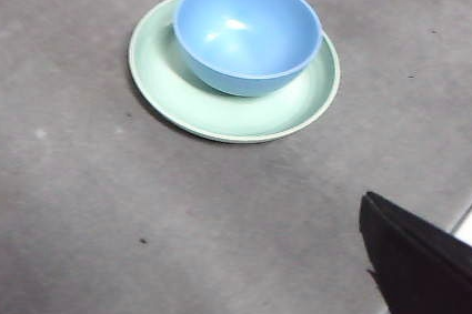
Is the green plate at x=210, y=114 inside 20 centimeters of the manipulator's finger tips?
No.

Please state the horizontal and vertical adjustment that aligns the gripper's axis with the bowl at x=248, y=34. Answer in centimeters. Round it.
Right by 7 centimeters and down by 6 centimeters.

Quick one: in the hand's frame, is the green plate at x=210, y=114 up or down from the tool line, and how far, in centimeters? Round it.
Down by 11 centimeters.

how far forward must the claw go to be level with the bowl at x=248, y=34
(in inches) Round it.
16 inches.

